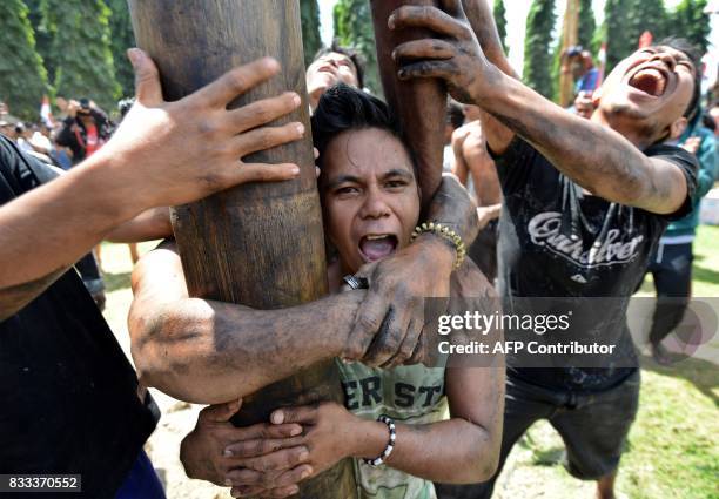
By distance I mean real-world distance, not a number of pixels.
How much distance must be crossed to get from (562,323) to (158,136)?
2.31m

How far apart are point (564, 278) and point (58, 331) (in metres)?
2.30

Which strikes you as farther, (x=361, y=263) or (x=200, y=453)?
(x=361, y=263)

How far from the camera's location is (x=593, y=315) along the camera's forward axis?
2402 millimetres

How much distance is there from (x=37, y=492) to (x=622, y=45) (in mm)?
44206

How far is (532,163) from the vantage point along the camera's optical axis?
240 cm

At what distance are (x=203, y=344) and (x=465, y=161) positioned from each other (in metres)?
3.94

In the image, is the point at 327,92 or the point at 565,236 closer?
the point at 327,92

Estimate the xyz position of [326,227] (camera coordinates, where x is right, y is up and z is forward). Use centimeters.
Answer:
(-12, 8, 162)

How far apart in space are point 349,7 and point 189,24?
3329 centimetres

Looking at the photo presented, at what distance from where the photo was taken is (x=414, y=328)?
3.52 feet

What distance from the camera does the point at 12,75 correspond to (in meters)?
27.9

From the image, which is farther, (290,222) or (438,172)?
(438,172)

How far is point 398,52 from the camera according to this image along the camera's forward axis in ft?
4.07

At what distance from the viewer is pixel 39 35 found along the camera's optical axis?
35.6m

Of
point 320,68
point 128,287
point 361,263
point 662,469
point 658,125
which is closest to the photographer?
point 361,263

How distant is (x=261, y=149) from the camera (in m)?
0.97

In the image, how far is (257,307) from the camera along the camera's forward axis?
1.08 metres

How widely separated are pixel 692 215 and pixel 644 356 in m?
1.58

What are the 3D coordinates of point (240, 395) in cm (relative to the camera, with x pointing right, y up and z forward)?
(-27, -33, 100)

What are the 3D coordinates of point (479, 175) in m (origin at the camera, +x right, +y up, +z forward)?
(1.19, 0.73, 4.35)

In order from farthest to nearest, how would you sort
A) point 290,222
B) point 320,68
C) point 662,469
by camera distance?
point 320,68
point 662,469
point 290,222

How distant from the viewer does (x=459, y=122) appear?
18.8ft
